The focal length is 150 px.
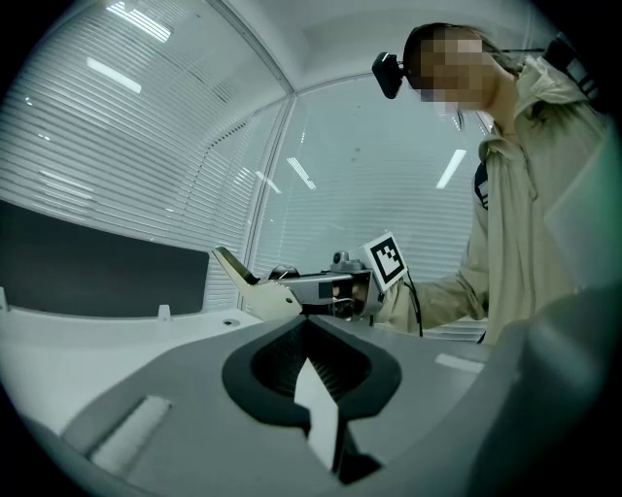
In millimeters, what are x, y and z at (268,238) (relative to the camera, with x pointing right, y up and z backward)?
(-213, 45, -719)

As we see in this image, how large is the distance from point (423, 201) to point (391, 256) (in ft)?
1.483

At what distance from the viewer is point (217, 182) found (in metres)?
0.548

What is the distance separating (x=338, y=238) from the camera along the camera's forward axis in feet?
1.891

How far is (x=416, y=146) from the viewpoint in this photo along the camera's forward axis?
0.484 m

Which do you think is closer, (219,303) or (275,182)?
(219,303)

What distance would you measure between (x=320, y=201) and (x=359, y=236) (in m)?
0.236

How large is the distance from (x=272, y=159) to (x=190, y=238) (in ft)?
2.098

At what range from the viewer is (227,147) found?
0.551 meters

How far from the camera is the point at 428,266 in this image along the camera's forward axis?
0.428m

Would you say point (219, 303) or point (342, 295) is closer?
point (342, 295)

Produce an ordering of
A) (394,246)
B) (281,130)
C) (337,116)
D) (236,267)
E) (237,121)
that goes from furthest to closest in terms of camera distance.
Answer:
(281,130)
(337,116)
(237,121)
(394,246)
(236,267)

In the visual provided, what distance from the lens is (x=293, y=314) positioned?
148 millimetres

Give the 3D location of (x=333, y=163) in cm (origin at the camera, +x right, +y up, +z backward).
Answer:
(10.8, 39.9, -63.8)

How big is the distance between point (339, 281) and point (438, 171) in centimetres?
65.0

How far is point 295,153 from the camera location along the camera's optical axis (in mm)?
750

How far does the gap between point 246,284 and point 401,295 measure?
0.224 metres

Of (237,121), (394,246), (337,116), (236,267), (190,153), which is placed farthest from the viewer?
(337,116)

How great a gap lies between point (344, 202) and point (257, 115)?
2.424 feet

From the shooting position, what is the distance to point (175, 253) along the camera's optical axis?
15.43 inches

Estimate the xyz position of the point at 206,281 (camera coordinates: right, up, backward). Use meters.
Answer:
(-0.440, -0.147, -0.533)

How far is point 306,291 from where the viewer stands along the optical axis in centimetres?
15.4

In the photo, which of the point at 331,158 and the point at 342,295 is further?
the point at 331,158
